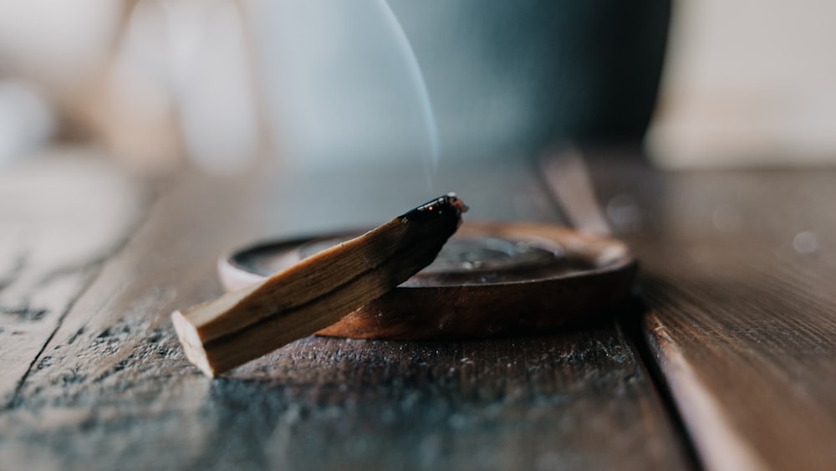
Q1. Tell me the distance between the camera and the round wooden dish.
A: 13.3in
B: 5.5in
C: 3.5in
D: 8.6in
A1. A

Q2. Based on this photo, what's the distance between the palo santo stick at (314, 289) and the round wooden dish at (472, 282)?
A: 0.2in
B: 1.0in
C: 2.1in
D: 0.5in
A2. C

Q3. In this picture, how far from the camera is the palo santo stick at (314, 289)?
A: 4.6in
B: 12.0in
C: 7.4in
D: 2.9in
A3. B

